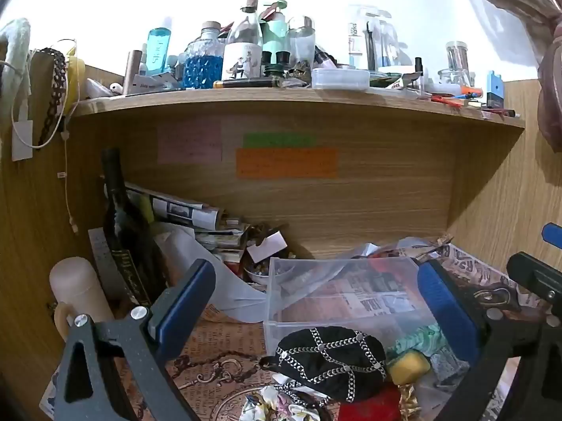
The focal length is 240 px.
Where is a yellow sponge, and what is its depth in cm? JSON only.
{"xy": [411, 365], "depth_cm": 20.2}
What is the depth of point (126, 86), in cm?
22.7
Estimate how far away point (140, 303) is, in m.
0.253
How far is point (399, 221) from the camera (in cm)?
56.9
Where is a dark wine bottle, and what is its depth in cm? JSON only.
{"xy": [137, 255], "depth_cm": 25.6}
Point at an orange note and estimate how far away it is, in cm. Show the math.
Location: (256, 162)
Edge pixels: (236, 163), (337, 162)
Apparent size = sqrt((337 - 236)**2 + (163 - 162)**2) = 101 px
Actual size ~ 20.8 cm
Depth = focal length * actual size / apparent size = 240 * 20.8 / 101 = 49.4 cm
